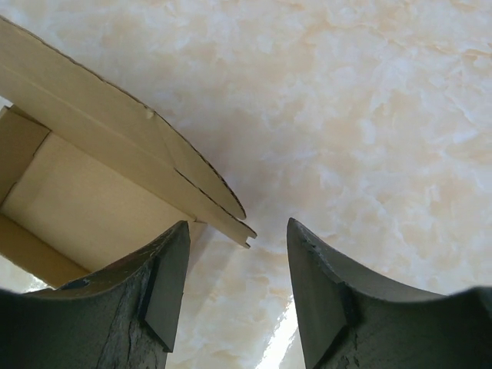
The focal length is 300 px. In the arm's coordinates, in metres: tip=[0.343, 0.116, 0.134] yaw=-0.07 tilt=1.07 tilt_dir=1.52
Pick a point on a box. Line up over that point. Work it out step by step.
Box: pixel (100, 176)
Going straight down, the gripper lands at: (244, 235)
Offset right in the image ~ -0.133 m
Offset up in the image ~ 0.053 m
Image right, in the arm's axes = (cos(yaw), sin(yaw)) = (cos(-0.07), sin(-0.07)) = (0.998, -0.070)
Image up, in the arm's axes = (-sin(yaw), cos(yaw)) = (0.070, 0.998)
Move = offset right * image right + offset up * image up = -0.133 * (0.998, -0.070) + 0.053 * (0.070, 0.998) = (-0.129, 0.062) m
Target = tip + move = (0.343, 0.116) + (-0.129, 0.062) = (0.214, 0.178) m
Length of the move = sqrt((-0.129)**2 + 0.062**2) = 0.143 m
Lined up already (within 0.02 m)? 0.143 >= 0.02, so no
